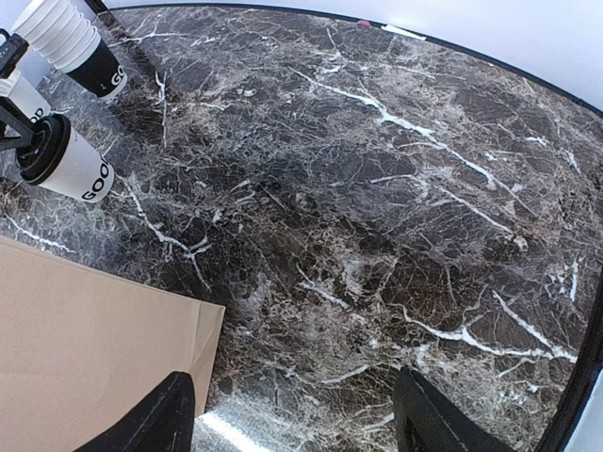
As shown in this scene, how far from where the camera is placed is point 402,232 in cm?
28.1

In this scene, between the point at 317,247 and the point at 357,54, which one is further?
the point at 357,54

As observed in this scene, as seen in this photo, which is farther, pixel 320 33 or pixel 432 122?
pixel 320 33

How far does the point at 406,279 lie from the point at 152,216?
281 millimetres

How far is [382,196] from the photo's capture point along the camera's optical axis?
0.296 metres

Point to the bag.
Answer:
[85,348]

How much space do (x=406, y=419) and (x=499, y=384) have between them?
8.30 inches

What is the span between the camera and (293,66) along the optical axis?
1.235 feet

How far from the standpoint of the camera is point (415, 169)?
297mm

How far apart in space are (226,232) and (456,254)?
222 millimetres

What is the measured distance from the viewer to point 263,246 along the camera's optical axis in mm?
307

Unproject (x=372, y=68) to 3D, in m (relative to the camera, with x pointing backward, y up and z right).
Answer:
(-0.349, 0.190, 0.096)

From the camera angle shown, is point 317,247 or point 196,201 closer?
point 317,247

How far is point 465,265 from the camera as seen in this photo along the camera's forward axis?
258 mm

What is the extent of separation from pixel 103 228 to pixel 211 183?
163mm

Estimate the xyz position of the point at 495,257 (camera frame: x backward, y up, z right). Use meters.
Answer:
(-0.253, -0.028, 0.184)

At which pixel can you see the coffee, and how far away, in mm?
(61, 162), 290 mm

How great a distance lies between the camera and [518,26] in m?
0.272

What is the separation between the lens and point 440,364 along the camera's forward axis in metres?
0.237
